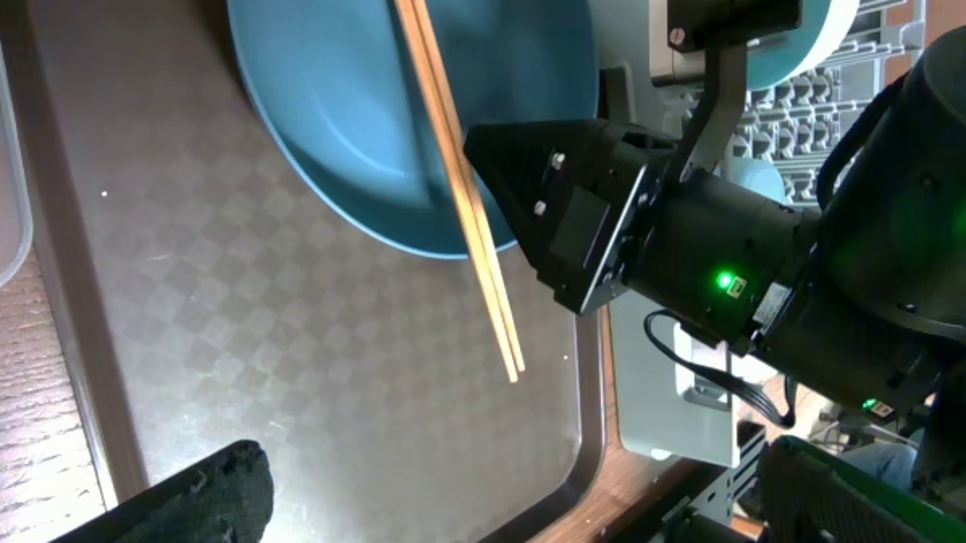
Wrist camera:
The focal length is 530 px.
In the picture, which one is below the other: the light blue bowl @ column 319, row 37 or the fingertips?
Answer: The fingertips
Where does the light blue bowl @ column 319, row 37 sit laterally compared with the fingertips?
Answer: 9.1 cm to the left
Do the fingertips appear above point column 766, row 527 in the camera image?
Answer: Yes
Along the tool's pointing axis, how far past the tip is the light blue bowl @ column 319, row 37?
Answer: Around 20.2 cm
